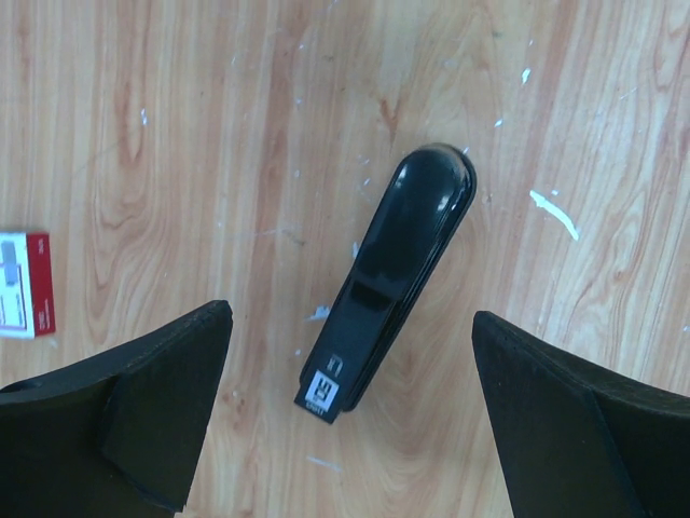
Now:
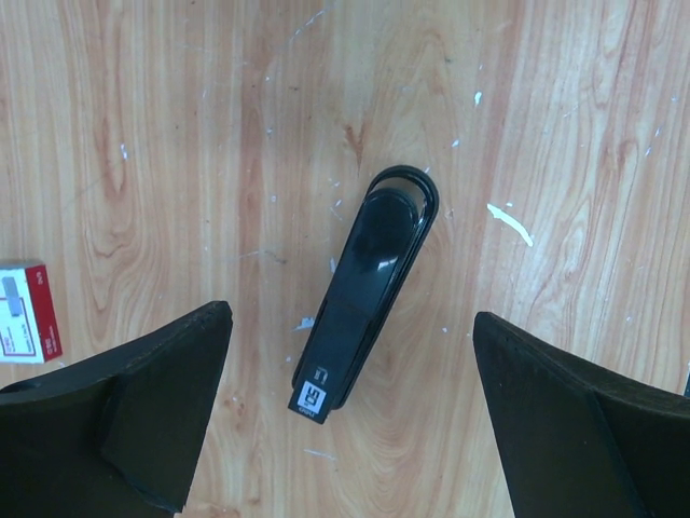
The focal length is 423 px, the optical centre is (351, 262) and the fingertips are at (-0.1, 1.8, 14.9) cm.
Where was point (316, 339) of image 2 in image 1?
[332, 326]
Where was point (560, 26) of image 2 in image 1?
[620, 1]
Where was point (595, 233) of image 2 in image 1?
[650, 229]
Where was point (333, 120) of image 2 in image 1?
[368, 93]
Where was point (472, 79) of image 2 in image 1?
[521, 55]
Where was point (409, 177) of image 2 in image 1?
[446, 154]
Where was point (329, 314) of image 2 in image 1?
[349, 298]
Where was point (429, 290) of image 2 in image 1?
[460, 284]
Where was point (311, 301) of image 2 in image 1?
[328, 289]
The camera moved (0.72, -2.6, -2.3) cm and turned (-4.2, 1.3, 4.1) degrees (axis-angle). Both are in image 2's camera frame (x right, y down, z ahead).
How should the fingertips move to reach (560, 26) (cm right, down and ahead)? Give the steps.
In image 1: (620, 1)
Lens distortion: small
Corrected for the turn = (620, 1) rotated by (4.2, -1.3, -4.1) degrees = (599, -59)
Shift in y = -59 - 26 = -85 px
Pixels from centre = -59 - 262 = -321 px
Depth = (focal length · move down - pixels from centre · move ahead) / shift = (423 · (-2.6) - (-321) · (-2.3)) / (-85) = (-1099.8 - 738.3) / (-85) = -1838.1 / (-85) = 21.6 cm
Right of the camera ≈ 10.8 cm
Down from the camera ≈ -12.3 cm
Offset = (right, down, depth) - fingertips = (10.8, -12.3, 21.6) - (-0.1, 1.8, 14.9) = (10.9, -14.1, 6.7) cm
Between the fingers? no
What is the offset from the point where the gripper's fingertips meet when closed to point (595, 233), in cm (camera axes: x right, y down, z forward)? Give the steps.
In image 1: (650, 229)
Lens distortion: small
Corrected for the turn = (650, 229) rotated by (4.2, -1.3, -4.1) degrees = (635, 177)
Shift in y = 177 - 233 = -56 px
Pixels from centre = 177 - 262 = -85 px
Depth = (focal length · move down - pixels from centre · move ahead) / shift = (423 · (-2.6) - (-85) · (-2.3)) / (-56) = (-1099.8 - 195.5) / (-56) = -1295.3 / (-56) = 23.1 cm
Right of the camera ≈ 13.5 cm
Down from the camera ≈ -1.6 cm
Offset = (right, down, depth) - fingertips = (13.5, -1.6, 23.1) - (-0.1, 1.8, 14.9) = (13.6, -3.4, 8.2) cm
Between the fingers? no
